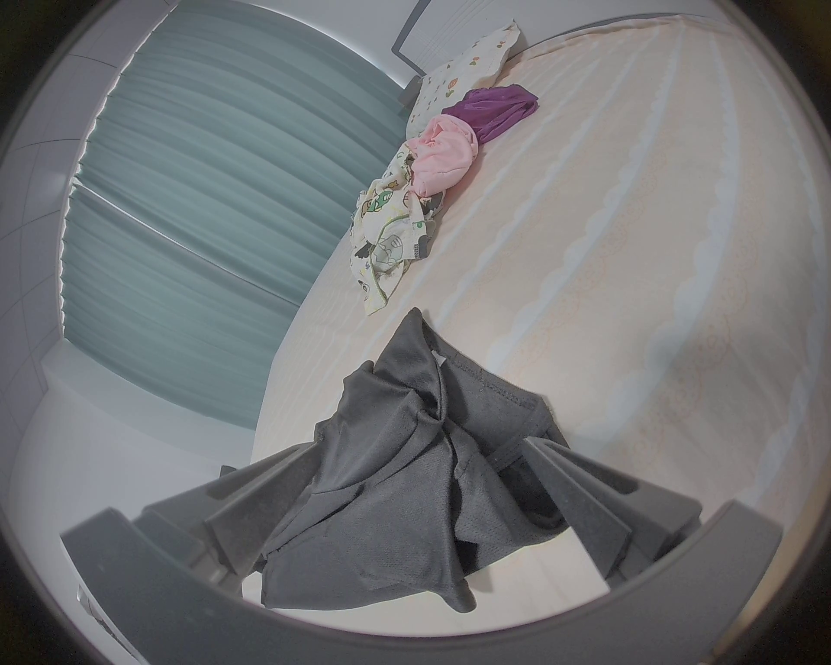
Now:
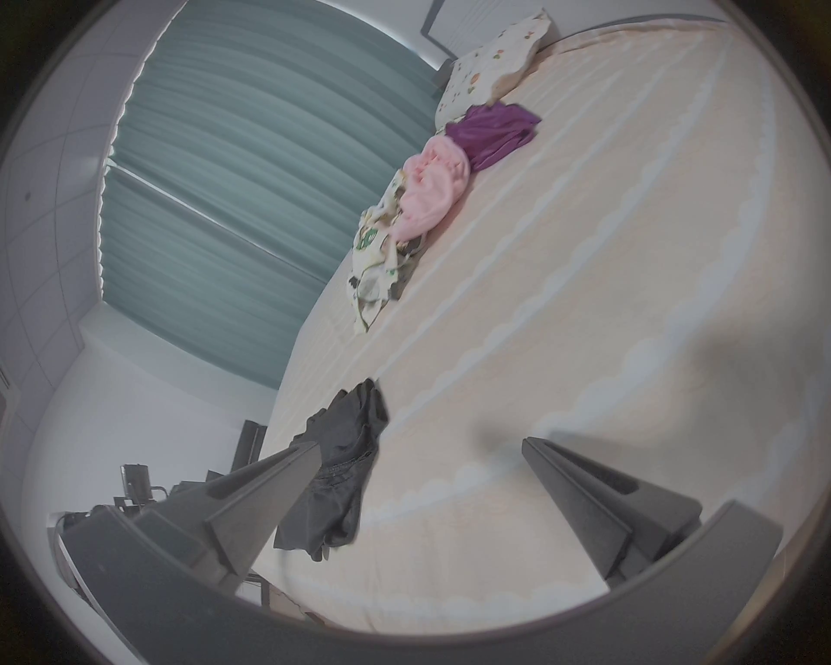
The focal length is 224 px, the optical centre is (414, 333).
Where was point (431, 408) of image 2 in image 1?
[557, 310]
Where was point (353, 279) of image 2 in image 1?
[363, 249]
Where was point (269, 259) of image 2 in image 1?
[238, 285]
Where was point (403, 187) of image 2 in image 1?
[412, 157]
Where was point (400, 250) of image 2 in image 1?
[424, 204]
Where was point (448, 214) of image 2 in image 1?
[468, 173]
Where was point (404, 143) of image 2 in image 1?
[373, 160]
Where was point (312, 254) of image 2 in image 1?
[283, 277]
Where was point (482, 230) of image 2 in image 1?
[521, 168]
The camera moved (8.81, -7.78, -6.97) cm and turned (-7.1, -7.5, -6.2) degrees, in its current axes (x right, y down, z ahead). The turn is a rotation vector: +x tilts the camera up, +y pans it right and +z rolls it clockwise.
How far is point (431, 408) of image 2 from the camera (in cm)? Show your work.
In image 1: (557, 310)
Lens distortion: too large to triangulate
Estimated depth ≈ 17.6 cm
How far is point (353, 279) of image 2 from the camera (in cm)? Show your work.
In image 1: (363, 249)
Lens distortion: small
Without the rotation = (363, 249) rotated by (7.1, 7.5, 6.2) degrees = (402, 214)
Parallax in y = 214 - 279 = -65 px
Pixels from centre = 214 - 333 = -119 px
Depth = (focal length × move down - pixels from centre × move ahead) / parallax = (224 × (-7.78) - (-119) × (-6.97)) / (-65) = (-1742.72 - 829.43) / (-65) = -2572.15 / (-65) = 39.6 cm
